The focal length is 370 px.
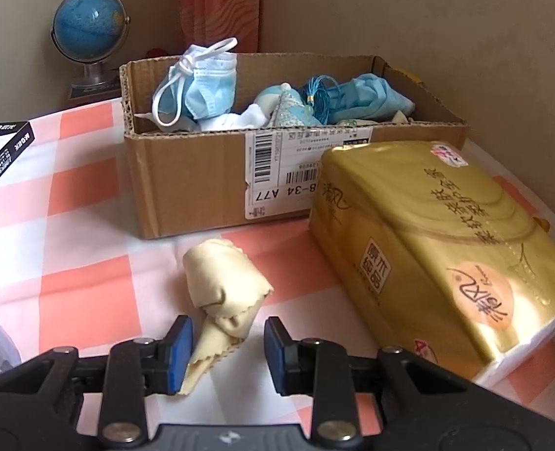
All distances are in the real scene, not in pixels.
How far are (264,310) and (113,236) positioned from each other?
105 mm

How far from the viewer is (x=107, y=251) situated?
0.653 feet

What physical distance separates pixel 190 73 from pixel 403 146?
5.20 inches

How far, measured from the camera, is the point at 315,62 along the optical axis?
0.986 ft

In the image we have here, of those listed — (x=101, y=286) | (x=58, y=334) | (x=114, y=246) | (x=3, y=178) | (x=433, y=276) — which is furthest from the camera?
(x=3, y=178)

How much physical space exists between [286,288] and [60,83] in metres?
1.141

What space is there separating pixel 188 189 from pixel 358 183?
8.7 cm

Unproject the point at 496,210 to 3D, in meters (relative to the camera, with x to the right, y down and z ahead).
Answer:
(0.111, -0.008, 0.160)

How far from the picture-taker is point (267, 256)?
0.678 feet

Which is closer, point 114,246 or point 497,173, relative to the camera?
point 114,246

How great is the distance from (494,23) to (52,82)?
1169 millimetres

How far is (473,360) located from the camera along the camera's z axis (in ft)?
0.351

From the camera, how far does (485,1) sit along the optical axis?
28.8cm

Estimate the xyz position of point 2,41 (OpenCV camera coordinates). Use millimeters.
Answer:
(-807, -579, 770)

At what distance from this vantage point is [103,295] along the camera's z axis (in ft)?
0.575

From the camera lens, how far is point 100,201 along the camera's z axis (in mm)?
233

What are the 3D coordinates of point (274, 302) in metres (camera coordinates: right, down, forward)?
(-0.001, 0.039, 0.184)

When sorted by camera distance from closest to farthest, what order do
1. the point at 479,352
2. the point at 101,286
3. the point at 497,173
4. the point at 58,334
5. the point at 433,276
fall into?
the point at 479,352 → the point at 433,276 → the point at 58,334 → the point at 101,286 → the point at 497,173

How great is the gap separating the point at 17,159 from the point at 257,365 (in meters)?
0.285

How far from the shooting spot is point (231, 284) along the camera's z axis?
0.467 feet

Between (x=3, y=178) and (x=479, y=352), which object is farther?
(x=3, y=178)

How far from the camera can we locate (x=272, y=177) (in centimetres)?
20.1

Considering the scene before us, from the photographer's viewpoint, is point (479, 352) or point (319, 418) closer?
point (319, 418)
